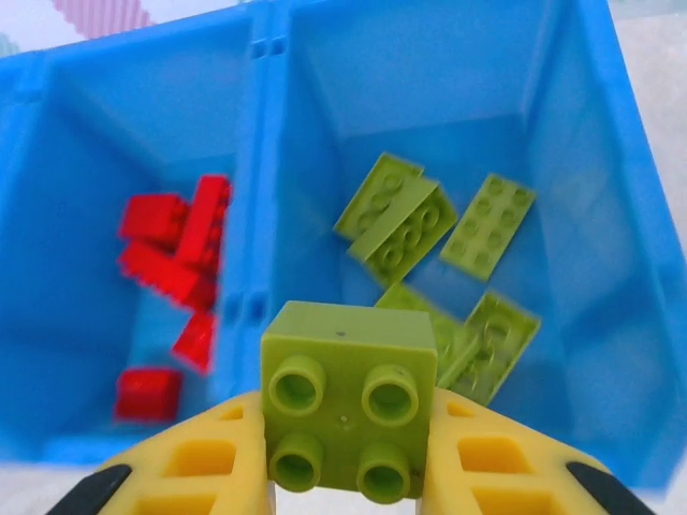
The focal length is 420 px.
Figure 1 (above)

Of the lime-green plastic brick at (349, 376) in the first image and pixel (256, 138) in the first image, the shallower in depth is the lime-green plastic brick at (349, 376) in the first image.
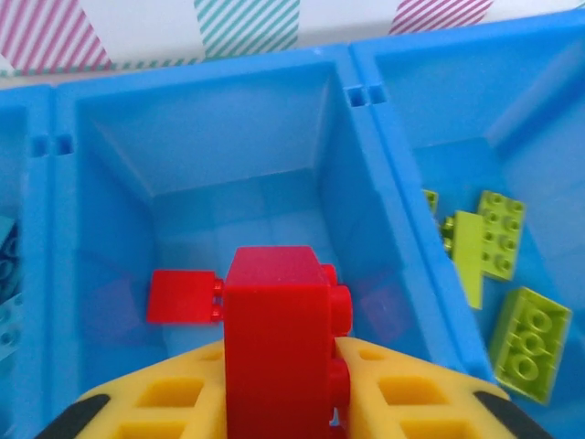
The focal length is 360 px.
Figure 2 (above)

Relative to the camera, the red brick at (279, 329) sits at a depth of 65mm.
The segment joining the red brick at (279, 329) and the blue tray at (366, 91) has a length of 150mm.
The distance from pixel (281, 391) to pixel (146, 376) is 26mm.
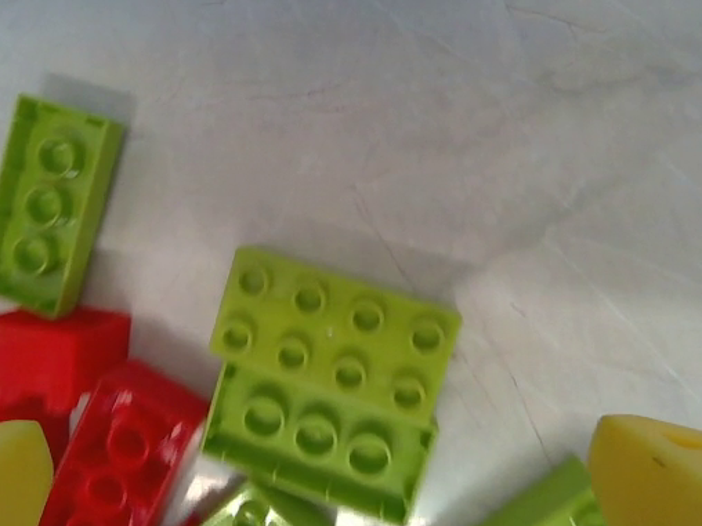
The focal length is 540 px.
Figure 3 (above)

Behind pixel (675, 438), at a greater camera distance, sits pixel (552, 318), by 77mm.
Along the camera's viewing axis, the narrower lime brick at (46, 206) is 163mm out.
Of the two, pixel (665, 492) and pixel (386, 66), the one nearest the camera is pixel (665, 492).
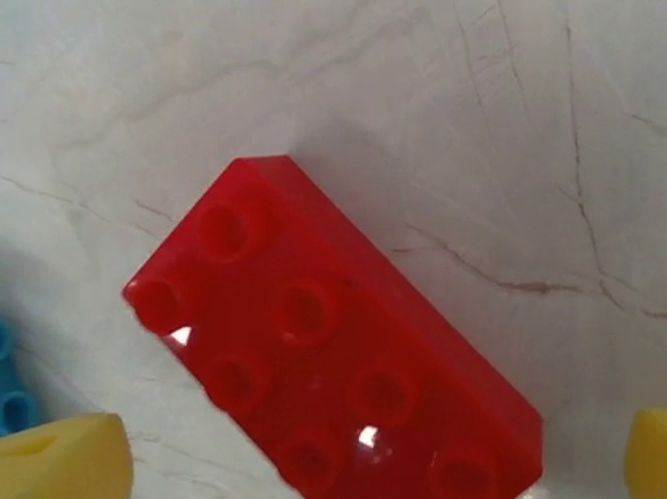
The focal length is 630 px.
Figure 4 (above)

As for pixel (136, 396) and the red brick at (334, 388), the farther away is pixel (136, 396).
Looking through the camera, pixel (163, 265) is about 96mm away.
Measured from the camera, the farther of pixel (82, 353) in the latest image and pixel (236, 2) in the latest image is pixel (82, 353) in the latest image.
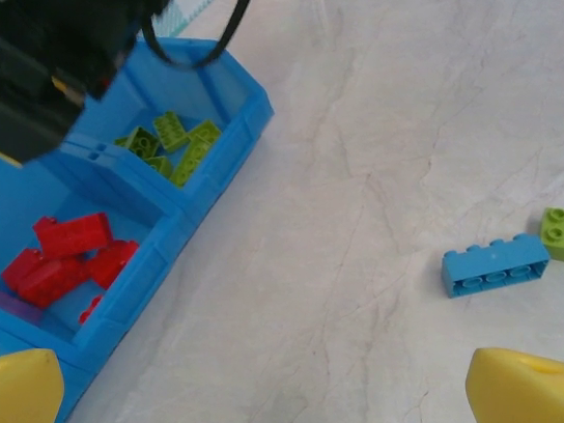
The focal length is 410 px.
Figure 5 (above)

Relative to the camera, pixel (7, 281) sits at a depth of 398mm.
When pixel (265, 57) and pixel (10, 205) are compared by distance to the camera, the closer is pixel (10, 205).
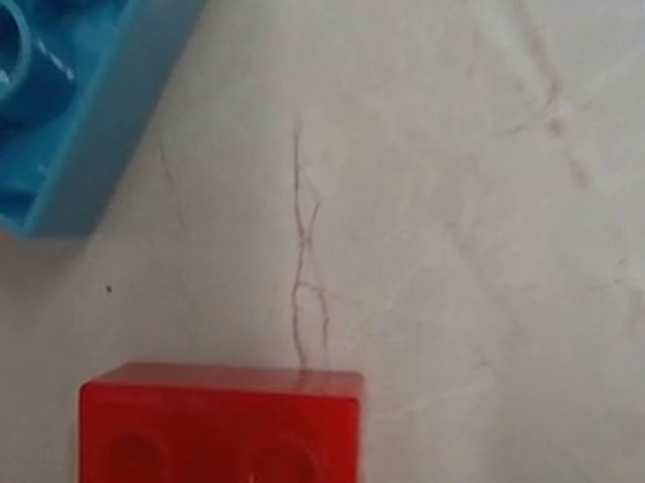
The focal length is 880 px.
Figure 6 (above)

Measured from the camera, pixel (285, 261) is 112mm away.
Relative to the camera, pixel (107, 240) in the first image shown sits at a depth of 285mm.
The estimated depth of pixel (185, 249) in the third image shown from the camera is 169mm.
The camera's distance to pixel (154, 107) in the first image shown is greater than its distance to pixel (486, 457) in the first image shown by 221mm.
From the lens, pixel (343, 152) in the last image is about 112mm away.
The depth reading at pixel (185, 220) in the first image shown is 296mm.
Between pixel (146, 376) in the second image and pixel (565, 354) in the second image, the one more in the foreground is pixel (146, 376) in the second image.
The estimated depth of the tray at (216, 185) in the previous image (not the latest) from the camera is 387mm.
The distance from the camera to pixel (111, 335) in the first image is 280mm.
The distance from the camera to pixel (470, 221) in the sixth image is 110mm.
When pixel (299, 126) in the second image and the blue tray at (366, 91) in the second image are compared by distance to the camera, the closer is the blue tray at (366, 91) in the second image.
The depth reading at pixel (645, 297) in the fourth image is 96mm.
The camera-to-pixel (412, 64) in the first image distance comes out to 250mm.
